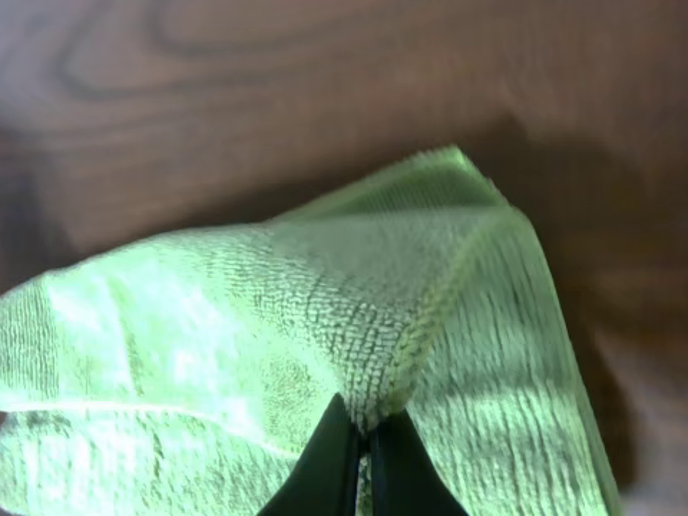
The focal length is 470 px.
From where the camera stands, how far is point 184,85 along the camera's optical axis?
21.2 centimetres

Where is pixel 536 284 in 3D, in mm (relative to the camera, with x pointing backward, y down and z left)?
(-118, 7, -50)

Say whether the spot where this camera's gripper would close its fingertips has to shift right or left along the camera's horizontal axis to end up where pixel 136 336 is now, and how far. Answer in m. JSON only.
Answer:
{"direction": "left", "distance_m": 0.088}

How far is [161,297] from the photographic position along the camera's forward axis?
0.181m

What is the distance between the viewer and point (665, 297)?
10.9 centimetres

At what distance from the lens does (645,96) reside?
113mm

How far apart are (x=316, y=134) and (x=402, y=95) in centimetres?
3.6

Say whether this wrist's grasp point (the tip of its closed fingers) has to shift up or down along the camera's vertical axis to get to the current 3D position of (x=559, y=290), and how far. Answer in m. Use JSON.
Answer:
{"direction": "up", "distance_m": 0.026}

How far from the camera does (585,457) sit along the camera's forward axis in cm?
11.1

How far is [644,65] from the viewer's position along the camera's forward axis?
0.113m

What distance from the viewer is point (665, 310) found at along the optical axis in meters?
0.109

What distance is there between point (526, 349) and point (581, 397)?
18 mm

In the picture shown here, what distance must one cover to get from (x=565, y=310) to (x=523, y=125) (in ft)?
0.173

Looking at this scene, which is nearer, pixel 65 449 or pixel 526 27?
pixel 526 27

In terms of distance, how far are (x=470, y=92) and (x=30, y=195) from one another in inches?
10.84

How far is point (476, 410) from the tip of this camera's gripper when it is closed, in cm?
4.3

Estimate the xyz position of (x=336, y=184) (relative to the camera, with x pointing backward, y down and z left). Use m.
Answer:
(-0.164, -0.026, 0.003)

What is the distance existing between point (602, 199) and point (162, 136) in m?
0.187

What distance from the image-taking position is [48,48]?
283 mm

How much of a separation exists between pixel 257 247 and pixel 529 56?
0.098 m

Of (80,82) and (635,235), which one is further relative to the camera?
(80,82)

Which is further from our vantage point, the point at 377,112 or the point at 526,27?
the point at 377,112

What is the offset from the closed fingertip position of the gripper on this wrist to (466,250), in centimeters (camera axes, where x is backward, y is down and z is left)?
(-1.6, -3.6, -2.6)

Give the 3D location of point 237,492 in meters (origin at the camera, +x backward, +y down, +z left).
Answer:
(-0.172, 0.086, 0.039)

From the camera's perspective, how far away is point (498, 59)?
13.4 cm

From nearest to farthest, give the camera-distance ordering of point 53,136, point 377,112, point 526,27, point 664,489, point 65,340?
point 664,489 < point 526,27 < point 377,112 < point 65,340 < point 53,136

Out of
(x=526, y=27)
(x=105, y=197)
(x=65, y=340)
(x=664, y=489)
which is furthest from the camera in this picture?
(x=105, y=197)
